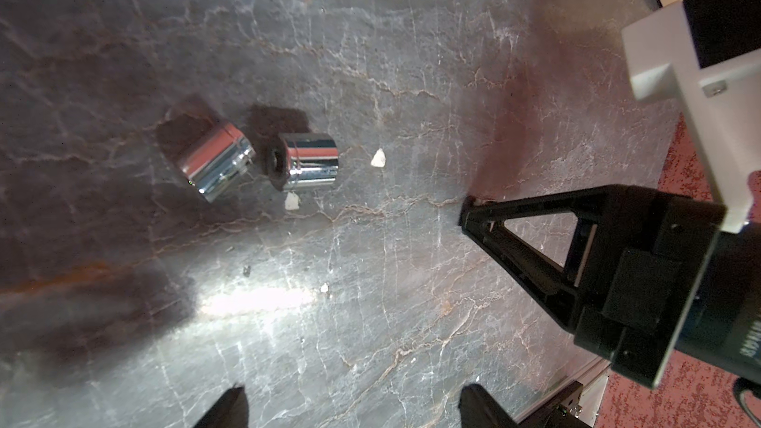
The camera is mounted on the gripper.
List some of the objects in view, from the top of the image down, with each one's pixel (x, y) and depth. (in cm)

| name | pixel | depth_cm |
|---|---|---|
| silver metal socket | [224, 154] | 9.7 |
| silver metal socket | [295, 161] | 10.7 |

